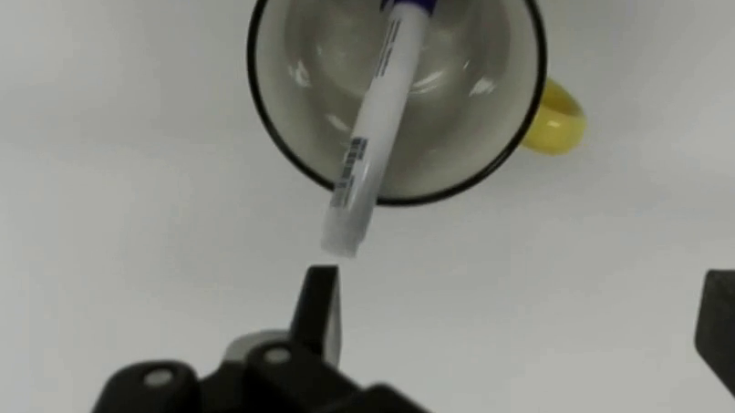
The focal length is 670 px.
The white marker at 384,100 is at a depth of 228 mm.
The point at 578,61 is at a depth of 296 mm.
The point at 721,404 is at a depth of 390 mm.
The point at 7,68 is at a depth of 312 mm.
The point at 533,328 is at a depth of 371 mm.
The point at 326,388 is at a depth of 105 mm.
